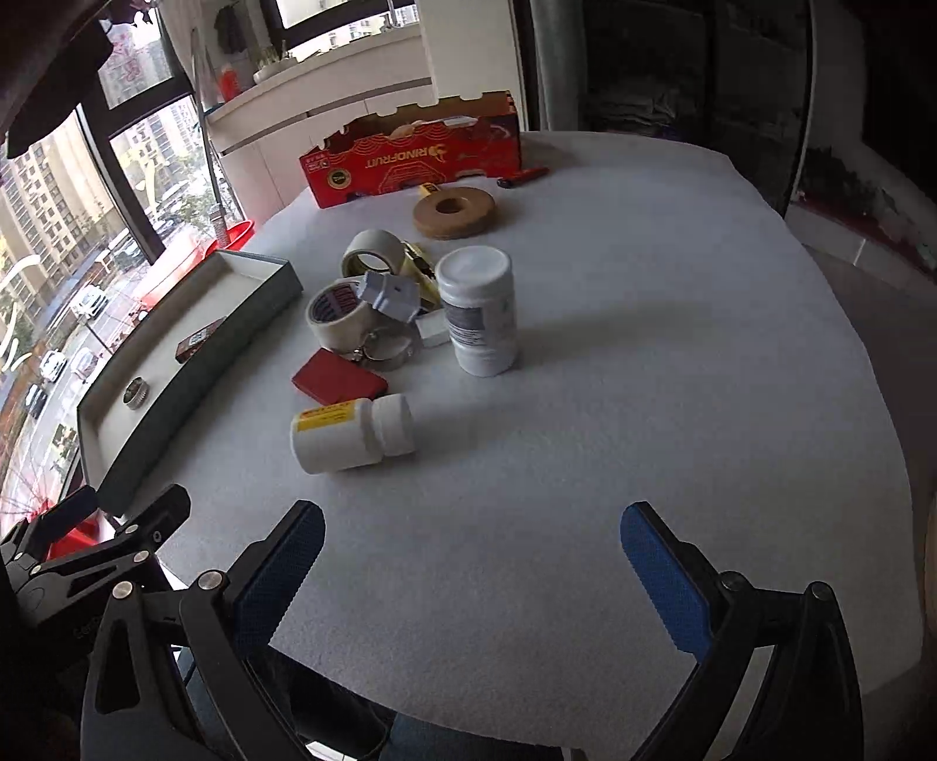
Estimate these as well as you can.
**Not the length, the width: how wide is the upright white bottle?
A. 12.1 centimeters
B. 3.6 centimeters
C. 2.0 centimeters
D. 6.6 centimeters**
B

**Out of the red cardboard fruit box at <410, 158> and the flat red box at <338, 377>, which one is the farther away?
A. the flat red box
B. the red cardboard fruit box**
B

**Quick one: depth of the upright white bottle?
A. 17.3 centimeters
B. 37.5 centimeters**
A

**Out of the lighter and the grey tray, which is closer in?
A. the grey tray
B. the lighter**
A

